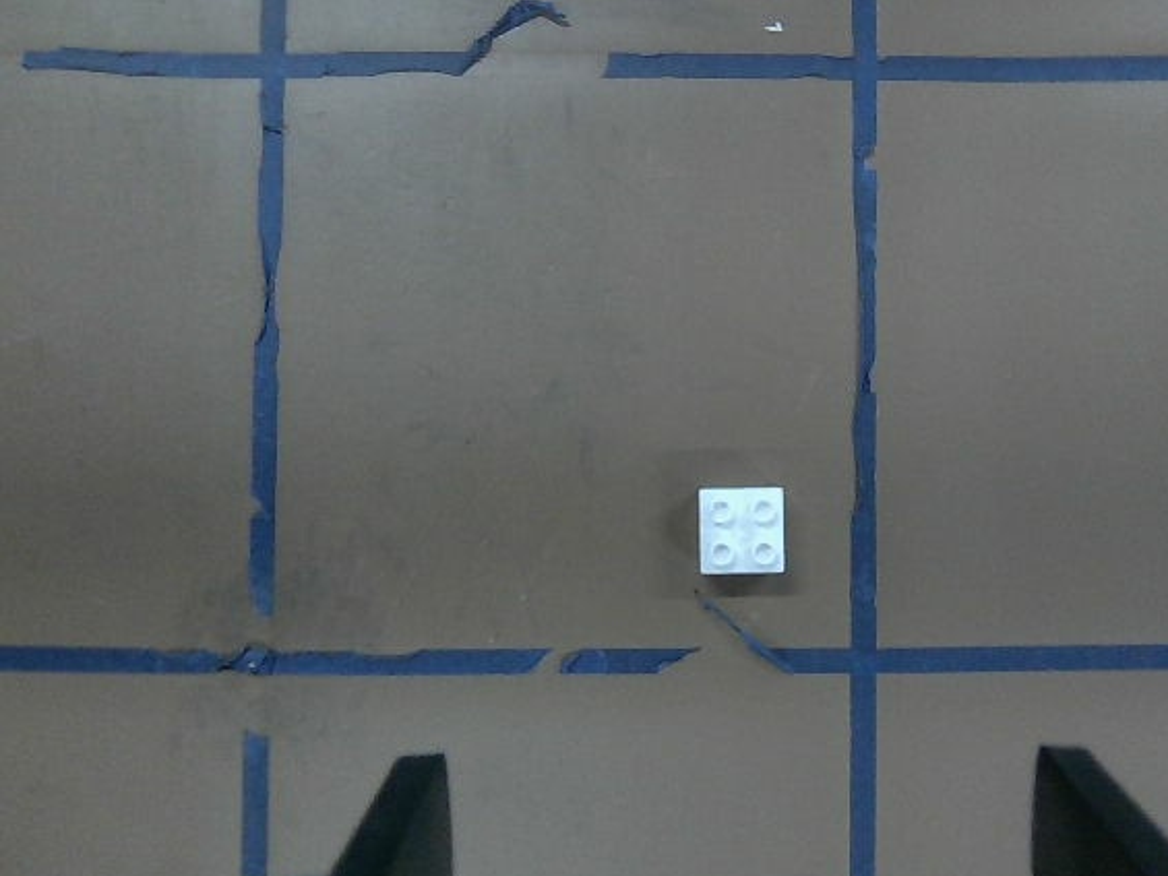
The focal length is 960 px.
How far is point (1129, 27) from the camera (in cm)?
38.7
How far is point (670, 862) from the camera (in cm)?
37.5
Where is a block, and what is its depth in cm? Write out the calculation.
Location: (741, 521)
Opposite edges: (742, 488), (742, 573)
Size in pixels = 573 − 488 = 85 px
Physical size ≈ 3.1 cm
Distance from the camera = focal length × physical size / size in pixels = 960 × 3.1 / 85 = 35.0 cm
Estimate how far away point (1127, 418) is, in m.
0.382
